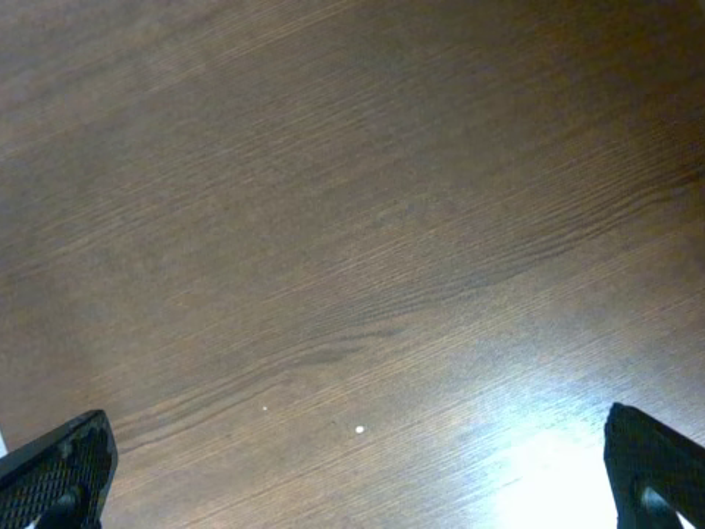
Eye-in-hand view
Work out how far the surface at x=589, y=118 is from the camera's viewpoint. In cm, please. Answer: 42.1 cm.
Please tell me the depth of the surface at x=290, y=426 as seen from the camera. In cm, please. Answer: 39.0 cm.
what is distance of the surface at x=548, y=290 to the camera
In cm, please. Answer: 40.7 cm.
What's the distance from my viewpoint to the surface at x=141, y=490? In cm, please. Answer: 38.1 cm.
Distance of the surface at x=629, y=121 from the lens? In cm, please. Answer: 42.3 cm.
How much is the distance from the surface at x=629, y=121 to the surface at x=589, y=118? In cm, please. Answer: 3.6 cm.
